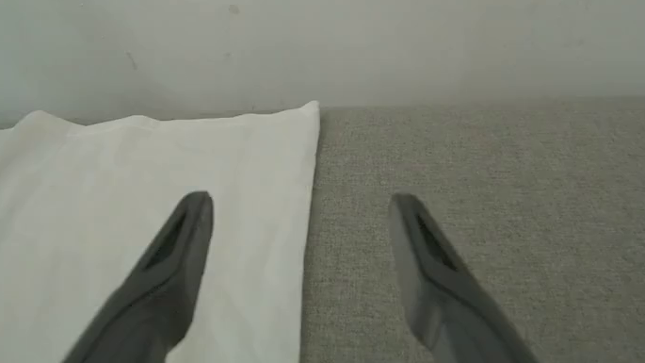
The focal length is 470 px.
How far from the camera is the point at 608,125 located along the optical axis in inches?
12.18

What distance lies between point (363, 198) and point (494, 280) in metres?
0.080

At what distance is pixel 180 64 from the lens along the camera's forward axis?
0.475m

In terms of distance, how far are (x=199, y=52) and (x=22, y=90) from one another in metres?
0.237

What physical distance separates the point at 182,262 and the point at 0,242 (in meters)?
0.232

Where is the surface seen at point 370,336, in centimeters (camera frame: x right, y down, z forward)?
(2.0, 6.4, 19.8)

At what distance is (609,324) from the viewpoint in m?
0.196

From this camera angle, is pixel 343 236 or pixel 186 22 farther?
pixel 186 22

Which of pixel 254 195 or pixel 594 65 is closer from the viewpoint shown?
pixel 254 195

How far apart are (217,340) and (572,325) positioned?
14.6cm

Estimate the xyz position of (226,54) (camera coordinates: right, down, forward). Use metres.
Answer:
(-0.098, -0.129, 0.461)

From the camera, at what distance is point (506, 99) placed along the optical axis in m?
0.464

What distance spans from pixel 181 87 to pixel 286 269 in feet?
1.101

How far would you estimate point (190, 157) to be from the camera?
1.010 ft

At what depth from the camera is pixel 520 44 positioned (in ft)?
1.390

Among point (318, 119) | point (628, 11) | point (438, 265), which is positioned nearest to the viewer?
point (438, 265)

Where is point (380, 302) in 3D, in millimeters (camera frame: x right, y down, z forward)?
(25, 53, 210)

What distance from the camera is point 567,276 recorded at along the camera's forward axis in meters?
0.216

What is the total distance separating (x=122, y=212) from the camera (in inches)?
10.48

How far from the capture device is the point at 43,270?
236 millimetres

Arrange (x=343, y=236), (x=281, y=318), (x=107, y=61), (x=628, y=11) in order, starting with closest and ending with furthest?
(x=281, y=318) < (x=343, y=236) < (x=628, y=11) < (x=107, y=61)

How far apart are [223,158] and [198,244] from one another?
0.216 metres

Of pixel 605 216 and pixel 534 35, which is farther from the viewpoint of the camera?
pixel 534 35
